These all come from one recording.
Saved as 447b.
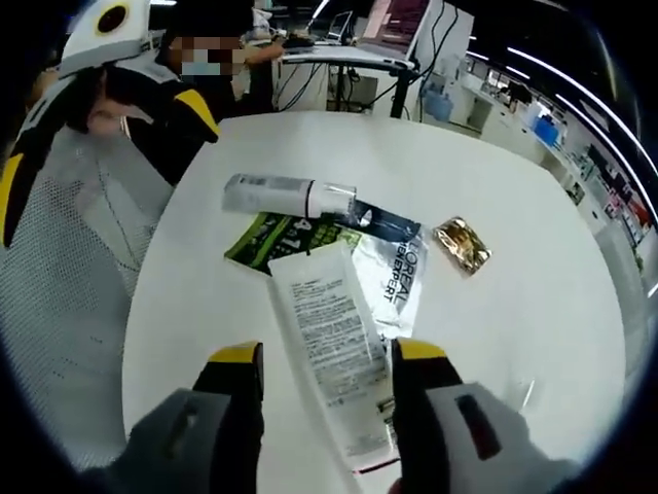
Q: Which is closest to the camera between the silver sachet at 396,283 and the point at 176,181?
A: silver sachet at 396,283
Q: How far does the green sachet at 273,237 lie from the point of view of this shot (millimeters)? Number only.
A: 181
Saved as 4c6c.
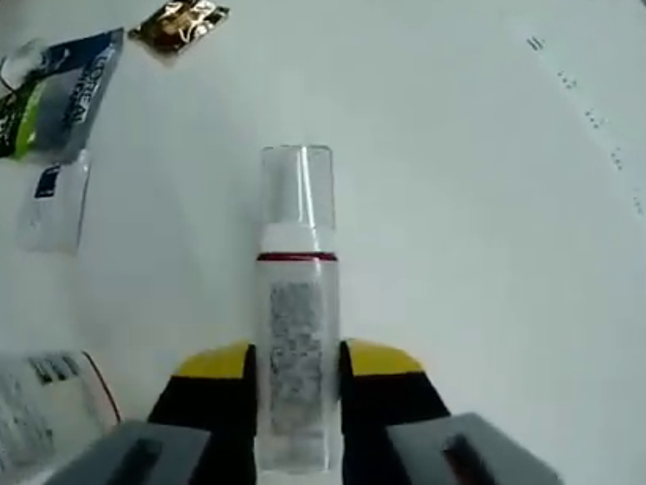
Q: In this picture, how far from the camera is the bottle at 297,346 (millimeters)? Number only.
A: 101
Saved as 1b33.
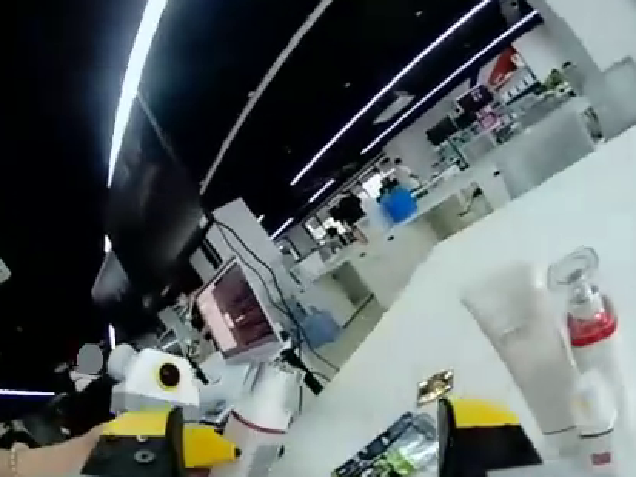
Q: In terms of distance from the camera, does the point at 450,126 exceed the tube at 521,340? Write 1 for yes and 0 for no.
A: 1
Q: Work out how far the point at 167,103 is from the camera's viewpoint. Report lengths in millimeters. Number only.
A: 2456
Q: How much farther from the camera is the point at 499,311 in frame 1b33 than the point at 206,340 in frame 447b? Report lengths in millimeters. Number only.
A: 59
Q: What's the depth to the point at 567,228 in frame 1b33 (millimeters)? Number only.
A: 523
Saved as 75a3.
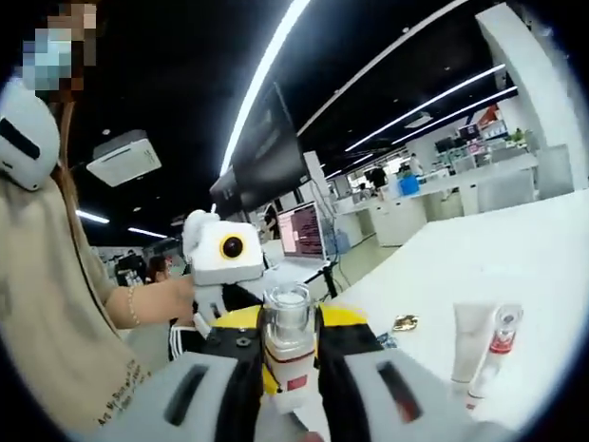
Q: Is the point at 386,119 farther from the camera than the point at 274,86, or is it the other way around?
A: point at 386,119
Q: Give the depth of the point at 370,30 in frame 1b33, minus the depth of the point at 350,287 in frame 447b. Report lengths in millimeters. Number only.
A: 2953
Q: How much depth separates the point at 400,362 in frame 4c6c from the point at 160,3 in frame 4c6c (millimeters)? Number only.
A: 100
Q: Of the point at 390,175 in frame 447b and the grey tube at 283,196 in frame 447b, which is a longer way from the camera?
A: point at 390,175 in frame 447b
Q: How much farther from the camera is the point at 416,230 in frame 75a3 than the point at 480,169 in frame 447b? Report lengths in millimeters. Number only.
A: 2076
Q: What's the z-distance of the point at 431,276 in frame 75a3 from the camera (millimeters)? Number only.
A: 530
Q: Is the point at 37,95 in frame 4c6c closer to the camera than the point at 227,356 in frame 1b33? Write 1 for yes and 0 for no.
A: 1
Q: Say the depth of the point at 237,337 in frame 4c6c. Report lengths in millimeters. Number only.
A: 157
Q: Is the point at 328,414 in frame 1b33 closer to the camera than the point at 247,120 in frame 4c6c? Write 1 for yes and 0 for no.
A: 0
